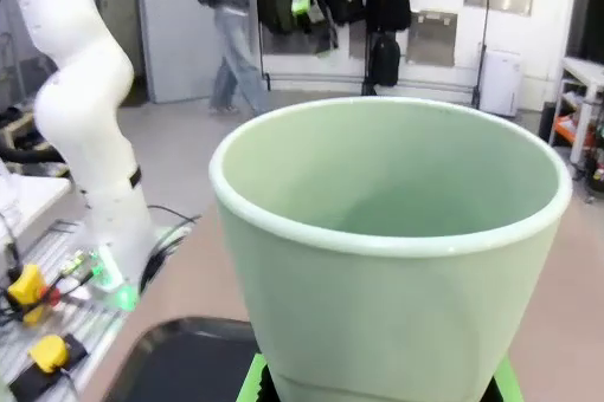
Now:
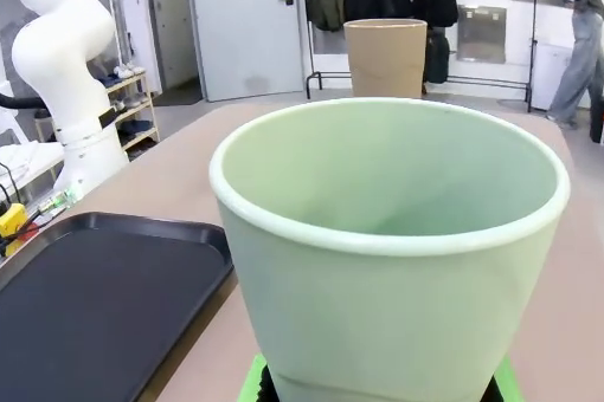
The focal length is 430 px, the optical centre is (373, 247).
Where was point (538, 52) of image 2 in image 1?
[487, 57]
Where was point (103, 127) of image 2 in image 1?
[133, 187]
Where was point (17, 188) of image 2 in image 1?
[14, 237]
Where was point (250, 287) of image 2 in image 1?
on the gripper
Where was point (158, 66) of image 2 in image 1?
hidden
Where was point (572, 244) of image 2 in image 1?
out of view
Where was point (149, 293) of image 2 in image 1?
out of view
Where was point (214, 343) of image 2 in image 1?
out of view
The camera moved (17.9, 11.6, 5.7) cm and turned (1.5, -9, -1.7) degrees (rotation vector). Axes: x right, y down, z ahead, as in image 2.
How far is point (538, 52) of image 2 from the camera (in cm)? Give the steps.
Match in image 1: (487, 57)
Lens distortion: too large to triangulate
Depth by eye ~ 319.4 cm
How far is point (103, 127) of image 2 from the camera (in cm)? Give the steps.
Match in image 1: (133, 187)
Lens distortion: too large to triangulate
Depth by eye ~ 61.6 cm
